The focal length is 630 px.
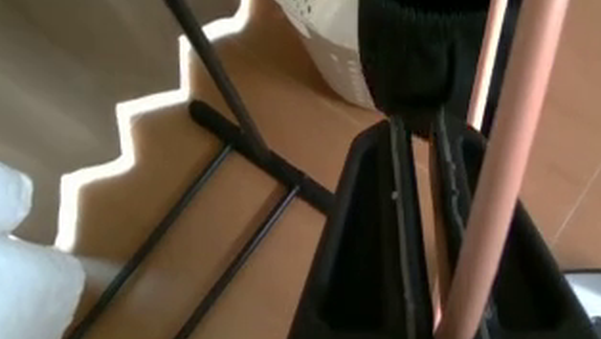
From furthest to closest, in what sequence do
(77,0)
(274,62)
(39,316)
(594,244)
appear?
(274,62) → (594,244) → (77,0) → (39,316)

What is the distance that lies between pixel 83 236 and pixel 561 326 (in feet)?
4.359

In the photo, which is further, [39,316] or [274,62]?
[274,62]

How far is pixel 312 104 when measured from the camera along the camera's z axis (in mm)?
1340

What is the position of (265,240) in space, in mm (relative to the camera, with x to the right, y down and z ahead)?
(-66, 140, 1262)

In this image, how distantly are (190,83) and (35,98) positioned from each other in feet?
1.490

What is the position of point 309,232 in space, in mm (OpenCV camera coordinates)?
(21, 124, 1251)

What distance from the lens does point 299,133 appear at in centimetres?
132.2

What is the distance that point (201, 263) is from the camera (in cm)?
126.6

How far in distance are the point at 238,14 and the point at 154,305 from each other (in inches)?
25.20

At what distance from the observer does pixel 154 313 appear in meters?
1.249

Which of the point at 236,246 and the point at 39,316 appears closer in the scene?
the point at 39,316

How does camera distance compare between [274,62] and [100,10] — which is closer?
[100,10]

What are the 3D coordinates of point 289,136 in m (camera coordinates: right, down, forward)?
(-0.018, -0.069, 1.322)

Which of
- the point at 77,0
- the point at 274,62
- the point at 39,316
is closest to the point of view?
the point at 39,316

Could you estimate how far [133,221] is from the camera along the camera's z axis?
4.316 feet

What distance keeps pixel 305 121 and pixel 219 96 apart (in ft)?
0.643

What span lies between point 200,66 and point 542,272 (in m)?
1.359

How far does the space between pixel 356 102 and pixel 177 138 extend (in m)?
0.390

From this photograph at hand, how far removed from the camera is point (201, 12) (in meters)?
1.345

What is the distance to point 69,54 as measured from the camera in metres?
1.092

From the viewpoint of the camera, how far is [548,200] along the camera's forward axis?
1.202 m

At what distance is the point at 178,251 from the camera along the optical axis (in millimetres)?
1280
